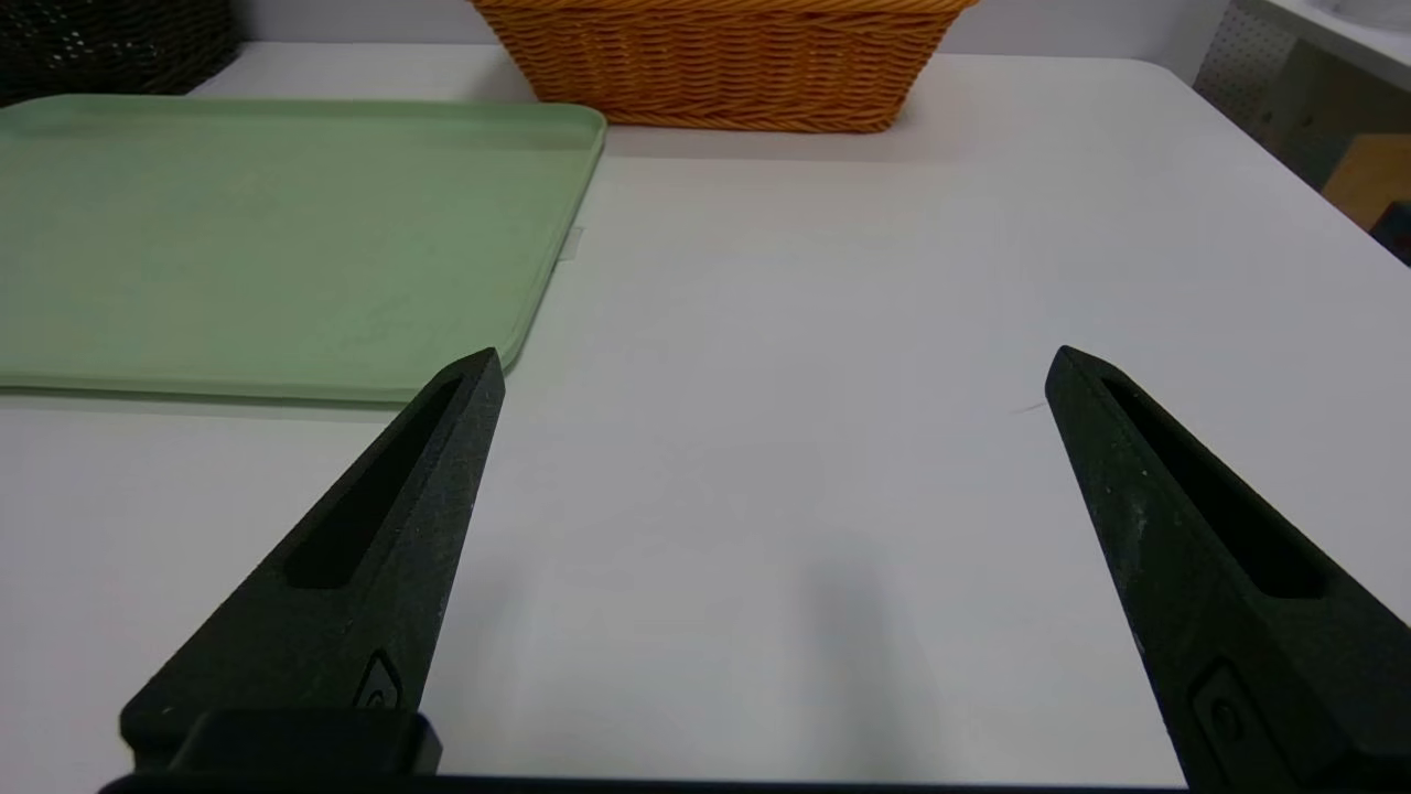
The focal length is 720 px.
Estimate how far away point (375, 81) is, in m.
0.52
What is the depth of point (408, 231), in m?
0.36
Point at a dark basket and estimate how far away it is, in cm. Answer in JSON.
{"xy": [81, 45], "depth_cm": 43.5}
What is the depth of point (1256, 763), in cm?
6.7
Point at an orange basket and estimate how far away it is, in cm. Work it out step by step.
Position in the image: (722, 64)
Edge pixels: (518, 66), (923, 66)
Span in the image = 923 - 518 = 405 px
Physical span: about 23.8 cm
Distance = focal length * physical span / span in the image = 720 * 23.8 / 405 = 42.3 cm
